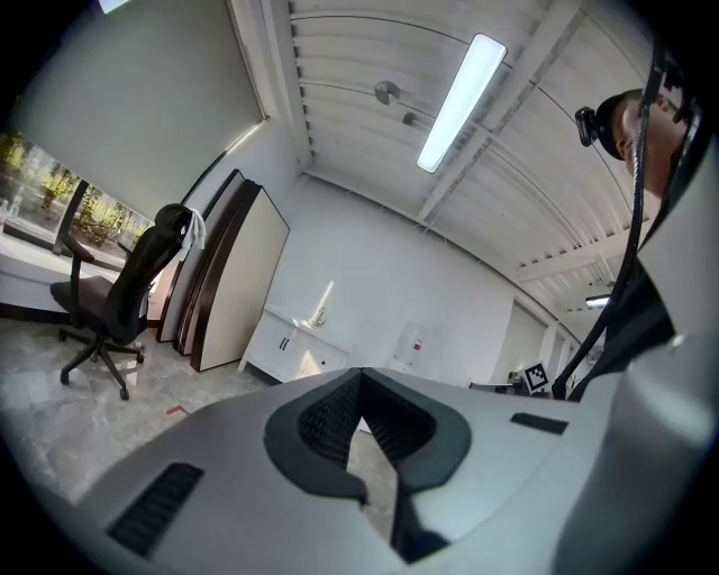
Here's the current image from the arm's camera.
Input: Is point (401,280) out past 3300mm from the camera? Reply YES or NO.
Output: NO
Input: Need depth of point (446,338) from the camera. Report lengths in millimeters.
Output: Depth: 2235mm.
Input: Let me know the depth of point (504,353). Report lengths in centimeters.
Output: I'd say 234.1cm.
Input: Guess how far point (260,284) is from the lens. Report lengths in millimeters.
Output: About 1901mm.
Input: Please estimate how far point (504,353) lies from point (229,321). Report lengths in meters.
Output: My estimate is 4.039m.
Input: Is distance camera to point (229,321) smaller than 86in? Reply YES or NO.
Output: YES
